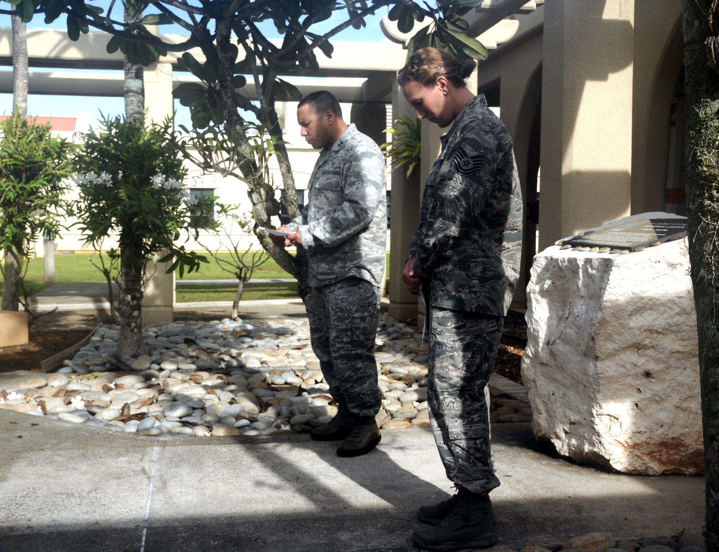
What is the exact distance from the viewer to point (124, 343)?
20.7 ft

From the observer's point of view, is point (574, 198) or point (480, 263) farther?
point (574, 198)

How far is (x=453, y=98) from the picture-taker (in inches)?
103

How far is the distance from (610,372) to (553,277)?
63cm

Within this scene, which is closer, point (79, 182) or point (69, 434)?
point (69, 434)

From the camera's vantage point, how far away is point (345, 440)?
3.65 meters

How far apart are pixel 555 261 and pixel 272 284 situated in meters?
12.3

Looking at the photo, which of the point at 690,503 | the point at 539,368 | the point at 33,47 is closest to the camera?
the point at 690,503

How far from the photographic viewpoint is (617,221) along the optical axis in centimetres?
384

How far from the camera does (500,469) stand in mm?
3367

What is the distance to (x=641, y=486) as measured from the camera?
3.13 metres

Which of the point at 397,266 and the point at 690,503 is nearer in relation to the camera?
the point at 690,503

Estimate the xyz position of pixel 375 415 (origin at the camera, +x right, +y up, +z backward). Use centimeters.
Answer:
(9, -79, -379)

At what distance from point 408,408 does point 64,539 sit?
273cm

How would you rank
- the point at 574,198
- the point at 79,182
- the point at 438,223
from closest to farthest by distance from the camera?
the point at 438,223, the point at 574,198, the point at 79,182

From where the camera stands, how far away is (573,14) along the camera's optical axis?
4697 mm

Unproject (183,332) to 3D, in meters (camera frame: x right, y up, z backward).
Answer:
(-2.11, -0.68, -8.10)

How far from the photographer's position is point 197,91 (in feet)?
18.7

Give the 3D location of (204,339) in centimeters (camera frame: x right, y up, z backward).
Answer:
(-178, -73, -776)

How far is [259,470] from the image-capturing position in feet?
11.0

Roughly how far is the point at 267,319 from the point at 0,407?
201 inches

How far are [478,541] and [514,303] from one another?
8230 mm

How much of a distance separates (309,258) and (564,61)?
2.45 m
